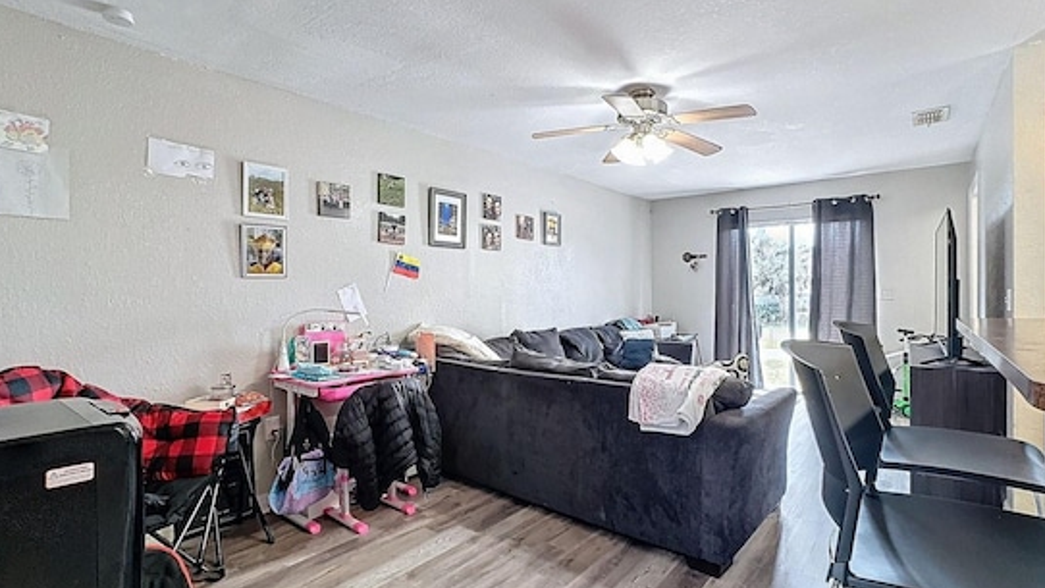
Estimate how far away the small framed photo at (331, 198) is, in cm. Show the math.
Opposite edges: (334, 182), (334, 218)
Physical size ~ 23.1 cm
Apparent size = 218 - 182 = 36 px
Focal length ~ 530 px
Distance = focal length * physical size / apparent size = 530 * 23.1 / 36 = 340.1 cm
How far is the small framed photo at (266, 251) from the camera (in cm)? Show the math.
Opposite edges: (263, 224), (263, 279)
Physical size ~ 31.3 cm
Apparent size = 279 - 224 = 55 px
Distance = focal length * physical size / apparent size = 530 * 31.3 / 55 = 301.6 cm
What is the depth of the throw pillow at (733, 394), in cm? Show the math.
Opposite edges: (712, 395), (753, 395)
Physical size ~ 18.2 cm
Apparent size = 753 - 712 = 41 px
Distance = focal length * physical size / apparent size = 530 * 18.2 / 41 = 235.3 cm
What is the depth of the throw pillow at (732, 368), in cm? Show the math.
Opposite edges: (712, 363), (750, 373)
Physical size ~ 21.9 cm
Apparent size = sqrt((750 - 712)**2 + (373 - 363)**2) = 39 px
Distance = focal length * physical size / apparent size = 530 * 21.9 / 39 = 297.6 cm
